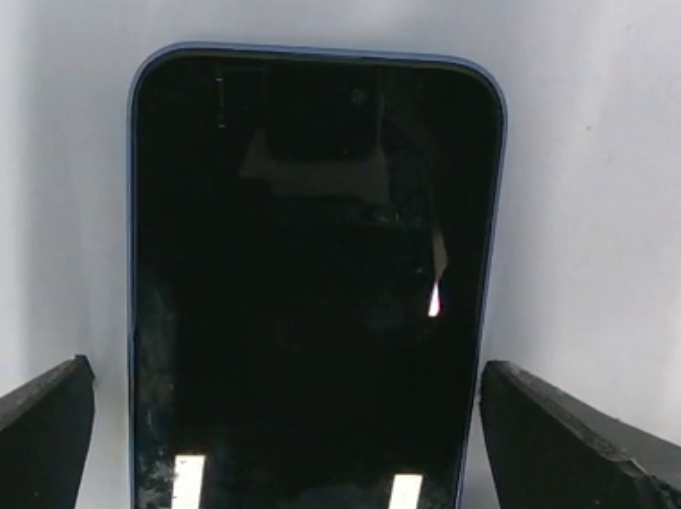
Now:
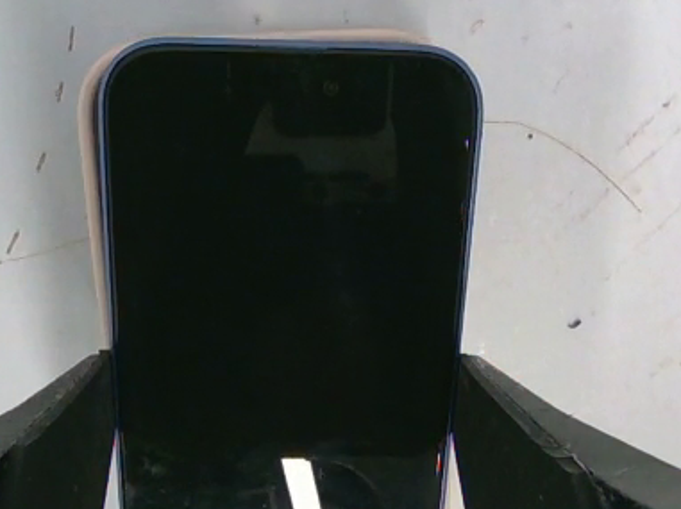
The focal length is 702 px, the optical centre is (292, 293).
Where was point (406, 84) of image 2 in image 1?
moved
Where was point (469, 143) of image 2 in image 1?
moved
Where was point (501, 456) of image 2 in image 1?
on the gripper
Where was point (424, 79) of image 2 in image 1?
moved
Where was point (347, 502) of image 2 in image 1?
moved
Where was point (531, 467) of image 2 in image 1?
on the gripper
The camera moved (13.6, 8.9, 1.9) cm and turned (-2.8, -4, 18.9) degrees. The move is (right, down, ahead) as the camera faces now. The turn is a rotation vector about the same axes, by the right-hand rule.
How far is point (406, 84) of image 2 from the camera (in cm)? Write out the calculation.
In image 1: it moved, so can't triangulate
Depth: about 13.1 cm
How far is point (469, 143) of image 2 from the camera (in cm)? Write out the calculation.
In image 1: it moved, so can't triangulate
Depth: about 13.5 cm
